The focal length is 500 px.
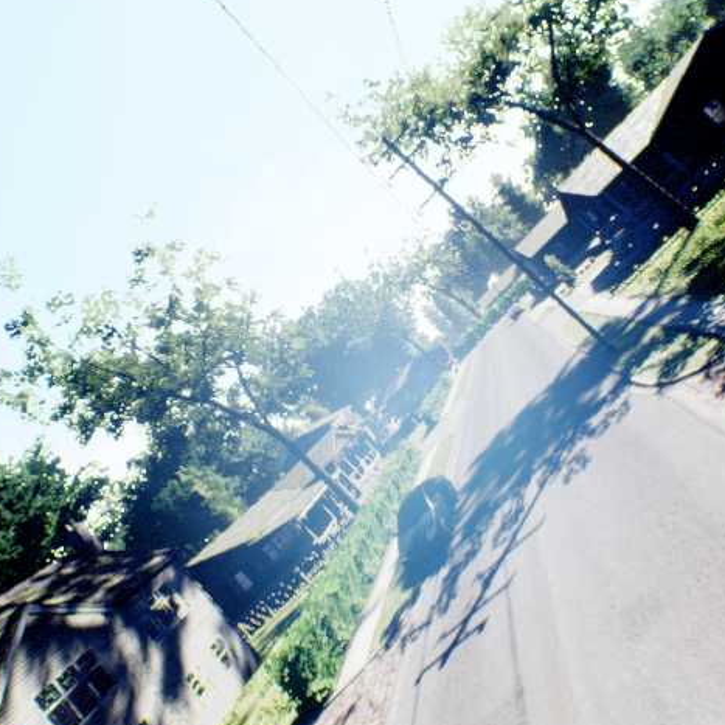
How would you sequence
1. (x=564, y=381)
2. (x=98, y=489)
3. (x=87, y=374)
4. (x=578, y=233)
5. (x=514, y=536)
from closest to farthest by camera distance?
1. (x=514, y=536)
2. (x=564, y=381)
3. (x=87, y=374)
4. (x=578, y=233)
5. (x=98, y=489)

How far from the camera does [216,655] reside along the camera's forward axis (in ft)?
83.0

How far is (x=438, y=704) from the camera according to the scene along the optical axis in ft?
33.1

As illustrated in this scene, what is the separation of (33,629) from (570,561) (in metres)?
21.0

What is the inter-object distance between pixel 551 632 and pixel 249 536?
3482cm

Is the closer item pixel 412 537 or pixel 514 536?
pixel 514 536

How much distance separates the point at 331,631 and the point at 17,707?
11.5 metres

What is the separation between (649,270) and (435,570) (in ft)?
59.8

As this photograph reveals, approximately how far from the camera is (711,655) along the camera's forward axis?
6041 mm

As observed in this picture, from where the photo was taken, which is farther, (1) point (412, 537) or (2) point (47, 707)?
(2) point (47, 707)

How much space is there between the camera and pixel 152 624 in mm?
28351

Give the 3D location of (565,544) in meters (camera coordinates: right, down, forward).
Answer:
(4.33, 3.80, 10.73)

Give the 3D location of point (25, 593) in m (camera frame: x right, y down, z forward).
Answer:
(-16.27, 11.08, 25.44)

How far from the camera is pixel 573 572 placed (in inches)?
383

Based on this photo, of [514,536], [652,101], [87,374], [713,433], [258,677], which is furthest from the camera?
[652,101]

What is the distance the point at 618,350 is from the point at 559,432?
4159mm

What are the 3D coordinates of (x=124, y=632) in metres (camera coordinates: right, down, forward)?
(-10.35, 11.72, 23.02)

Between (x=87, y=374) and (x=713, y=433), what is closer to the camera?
(x=713, y=433)

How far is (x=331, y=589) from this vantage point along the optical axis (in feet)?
60.3

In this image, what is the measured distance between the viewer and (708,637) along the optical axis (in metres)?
6.26

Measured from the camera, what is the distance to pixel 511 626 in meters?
10.1

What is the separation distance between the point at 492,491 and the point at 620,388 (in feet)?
18.0

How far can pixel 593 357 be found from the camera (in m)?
19.8
